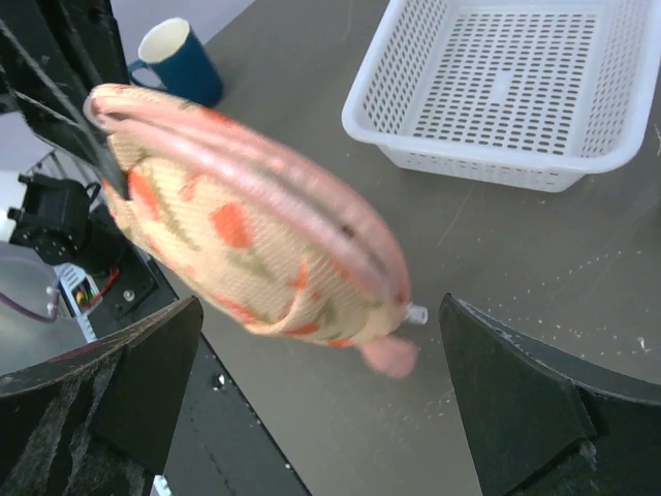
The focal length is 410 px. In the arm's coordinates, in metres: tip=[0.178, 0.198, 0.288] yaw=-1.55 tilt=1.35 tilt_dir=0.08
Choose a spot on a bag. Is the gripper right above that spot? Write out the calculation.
Bag: pixel (239, 233)
Going straight down, the gripper lands at: (349, 337)
Gap right in the image ≈ -0.031 m
Gap up in the image ≈ 0.031 m
Image right, in the arm's axes = (cos(yaw), sin(yaw)) = (cos(-1.55), sin(-1.55)) = (0.021, -1.000)
Image up, in the arm's axes = (-sin(yaw), cos(yaw)) = (1.000, 0.021)
Move = gap right × image right + gap up × image up = -0.031 × (0.021, -1.000) + 0.031 × (1.000, 0.021) = (0.030, 0.032) m
Target = tip + move = (0.178, 0.198) + (0.030, 0.032) = (0.208, 0.230) m
Distance to move = √(0.030² + 0.032²) = 0.044 m
Lined up (within 0.02 m)? 0.044 ≥ 0.02, so no
